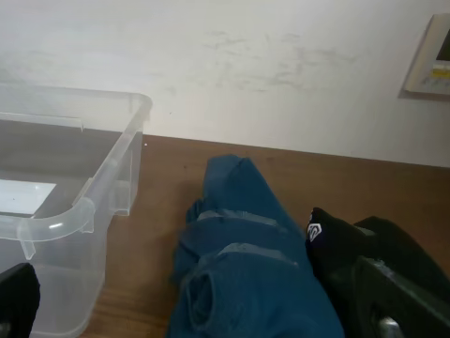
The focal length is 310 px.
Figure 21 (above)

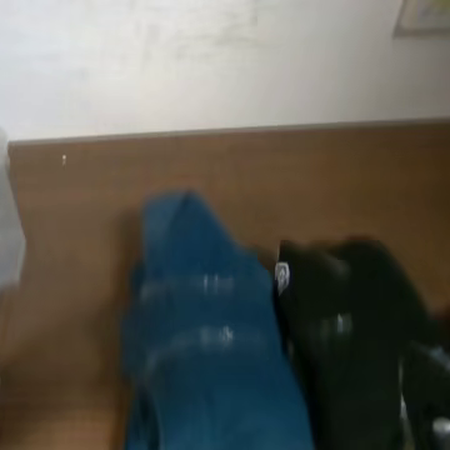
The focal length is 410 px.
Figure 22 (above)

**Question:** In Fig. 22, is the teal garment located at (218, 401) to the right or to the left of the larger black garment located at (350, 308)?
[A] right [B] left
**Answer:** [B] left

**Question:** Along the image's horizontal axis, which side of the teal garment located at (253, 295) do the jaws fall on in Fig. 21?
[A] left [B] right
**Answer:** [A] left

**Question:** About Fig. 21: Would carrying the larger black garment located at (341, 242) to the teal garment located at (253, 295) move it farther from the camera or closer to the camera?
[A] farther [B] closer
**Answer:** [B] closer

